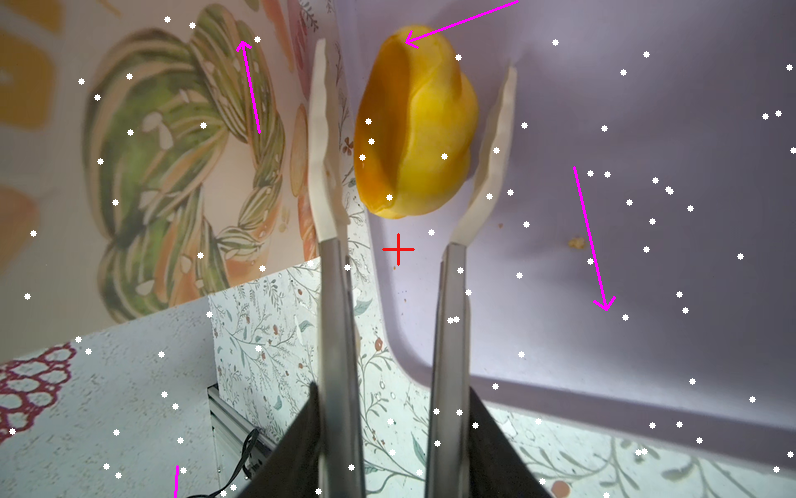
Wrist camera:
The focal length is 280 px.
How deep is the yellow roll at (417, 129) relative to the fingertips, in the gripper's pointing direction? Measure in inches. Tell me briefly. Approximately 2.0 in.
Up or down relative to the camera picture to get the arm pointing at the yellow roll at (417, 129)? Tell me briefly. Go up to aim at the yellow roll at (417, 129).
